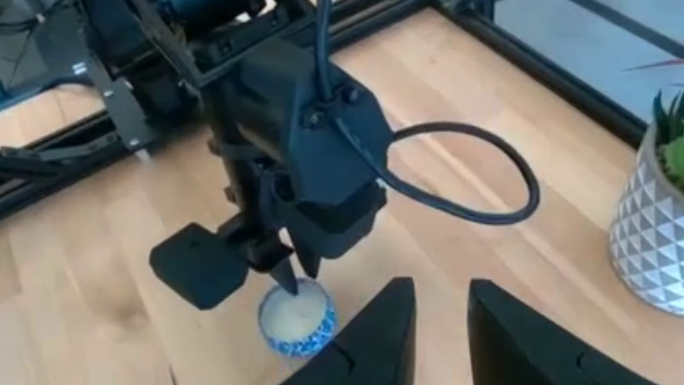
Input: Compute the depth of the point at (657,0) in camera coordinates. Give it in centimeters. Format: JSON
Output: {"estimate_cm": 197.4}
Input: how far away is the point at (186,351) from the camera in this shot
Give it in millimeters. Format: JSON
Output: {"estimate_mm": 461}
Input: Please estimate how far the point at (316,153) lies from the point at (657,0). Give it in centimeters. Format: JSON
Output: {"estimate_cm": 224.4}
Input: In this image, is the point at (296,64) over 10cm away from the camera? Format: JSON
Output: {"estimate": true}
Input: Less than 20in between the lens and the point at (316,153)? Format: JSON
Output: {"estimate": true}
